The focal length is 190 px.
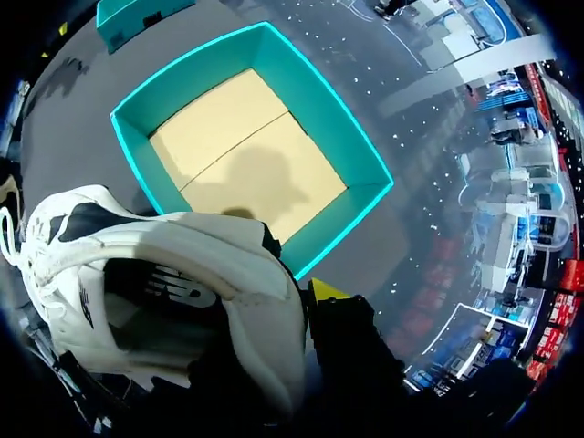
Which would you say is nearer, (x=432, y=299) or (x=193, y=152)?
(x=193, y=152)

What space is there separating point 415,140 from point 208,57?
0.589m

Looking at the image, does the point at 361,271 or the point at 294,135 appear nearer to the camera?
the point at 294,135

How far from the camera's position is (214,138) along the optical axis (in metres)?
0.334

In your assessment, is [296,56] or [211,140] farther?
[211,140]

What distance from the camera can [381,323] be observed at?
492 mm

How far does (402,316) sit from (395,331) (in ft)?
0.215

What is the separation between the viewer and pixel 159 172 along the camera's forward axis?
0.265 metres

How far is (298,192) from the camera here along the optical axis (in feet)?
1.266

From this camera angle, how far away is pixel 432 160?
1.726 ft

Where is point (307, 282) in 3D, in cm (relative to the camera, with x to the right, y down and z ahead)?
(2.4, 16.0, 40.8)

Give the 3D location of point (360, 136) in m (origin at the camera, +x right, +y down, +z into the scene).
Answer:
(0.100, -0.115, 0.274)

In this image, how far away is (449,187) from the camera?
0.566 m

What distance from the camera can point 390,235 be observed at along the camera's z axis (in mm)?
474

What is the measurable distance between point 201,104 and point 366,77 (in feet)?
1.462

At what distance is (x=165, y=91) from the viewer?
0.225 meters

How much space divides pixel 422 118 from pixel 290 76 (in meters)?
0.507
